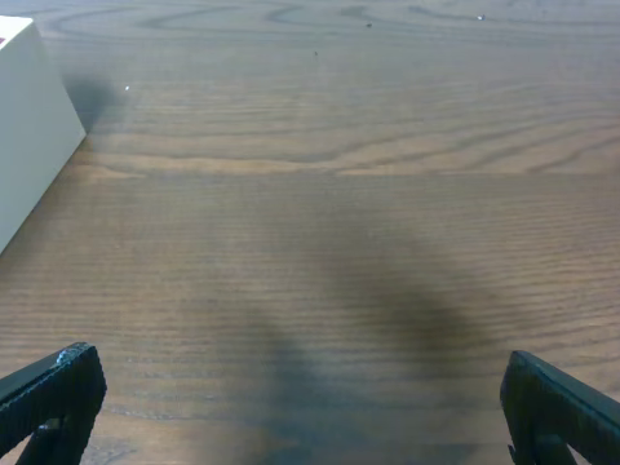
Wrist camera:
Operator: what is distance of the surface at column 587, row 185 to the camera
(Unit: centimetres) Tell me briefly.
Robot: Somewhere near 30.7cm.
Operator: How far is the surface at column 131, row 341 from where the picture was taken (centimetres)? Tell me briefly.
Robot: The depth is 22.3cm.
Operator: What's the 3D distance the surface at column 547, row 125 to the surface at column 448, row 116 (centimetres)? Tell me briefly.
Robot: 8.0cm or so.
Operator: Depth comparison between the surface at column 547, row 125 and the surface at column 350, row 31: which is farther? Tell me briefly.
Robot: the surface at column 350, row 31
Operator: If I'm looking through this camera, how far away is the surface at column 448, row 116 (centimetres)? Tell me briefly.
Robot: Maybe 35.6cm.
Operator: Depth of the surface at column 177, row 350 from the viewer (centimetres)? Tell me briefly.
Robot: The camera is 22.0cm from the surface at column 177, row 350.
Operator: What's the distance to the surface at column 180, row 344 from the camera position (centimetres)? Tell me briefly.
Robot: I'd say 22.3cm.
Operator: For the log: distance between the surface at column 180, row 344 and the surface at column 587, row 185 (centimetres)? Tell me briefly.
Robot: Around 29.8cm, point to point.
